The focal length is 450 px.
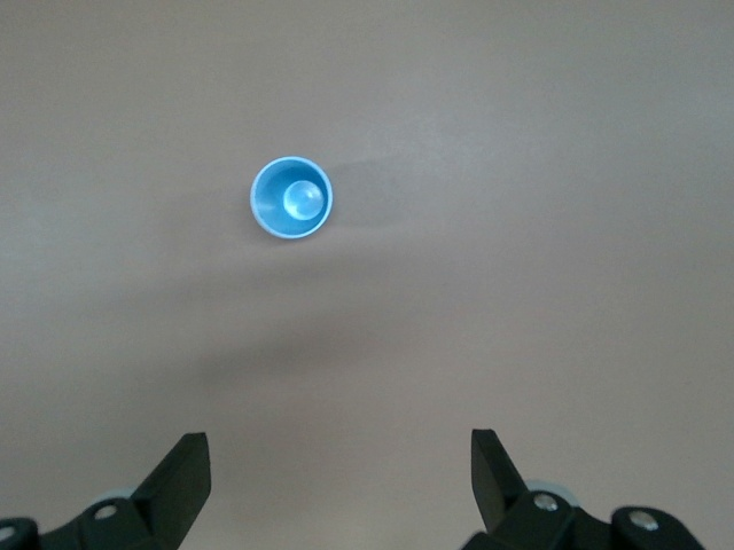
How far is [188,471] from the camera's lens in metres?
0.131

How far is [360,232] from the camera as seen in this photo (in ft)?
1.806

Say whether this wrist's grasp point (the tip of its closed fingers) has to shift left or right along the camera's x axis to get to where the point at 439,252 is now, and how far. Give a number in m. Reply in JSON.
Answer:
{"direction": "right", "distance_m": 0.098}

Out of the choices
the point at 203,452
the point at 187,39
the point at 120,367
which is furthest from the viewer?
the point at 120,367

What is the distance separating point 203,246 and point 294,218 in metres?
0.119

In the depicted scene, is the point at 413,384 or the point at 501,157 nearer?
the point at 501,157

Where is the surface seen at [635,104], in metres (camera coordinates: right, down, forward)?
(0.323, -0.209, 0.534)

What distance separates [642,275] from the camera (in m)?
0.565

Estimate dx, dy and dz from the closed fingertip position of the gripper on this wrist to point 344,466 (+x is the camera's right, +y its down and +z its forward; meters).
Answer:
(-0.023, 0.197, 0.432)

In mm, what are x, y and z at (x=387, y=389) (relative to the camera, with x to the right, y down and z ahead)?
(22, 147, 581)

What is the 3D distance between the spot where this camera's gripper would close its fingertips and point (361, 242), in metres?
0.402

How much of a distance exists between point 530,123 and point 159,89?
44.4cm

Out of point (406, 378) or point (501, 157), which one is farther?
point (406, 378)

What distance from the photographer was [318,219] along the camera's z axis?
531mm

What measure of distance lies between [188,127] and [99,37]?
0.463 feet

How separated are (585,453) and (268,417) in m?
0.430

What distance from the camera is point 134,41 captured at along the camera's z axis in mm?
512

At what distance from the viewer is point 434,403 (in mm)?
585

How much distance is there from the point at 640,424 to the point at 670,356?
10.0 centimetres

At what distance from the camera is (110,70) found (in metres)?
0.516

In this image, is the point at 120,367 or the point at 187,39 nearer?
the point at 187,39

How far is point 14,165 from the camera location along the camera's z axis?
1.737 feet

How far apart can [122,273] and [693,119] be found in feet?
2.395

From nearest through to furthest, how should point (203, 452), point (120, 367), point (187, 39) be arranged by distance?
point (203, 452) < point (187, 39) < point (120, 367)

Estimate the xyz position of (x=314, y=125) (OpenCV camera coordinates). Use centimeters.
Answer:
(-6.6, -18.1, 53.1)

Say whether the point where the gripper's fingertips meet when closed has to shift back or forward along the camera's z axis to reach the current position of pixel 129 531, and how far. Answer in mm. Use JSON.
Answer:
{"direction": "back", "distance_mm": 68}

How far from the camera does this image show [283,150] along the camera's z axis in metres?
0.534
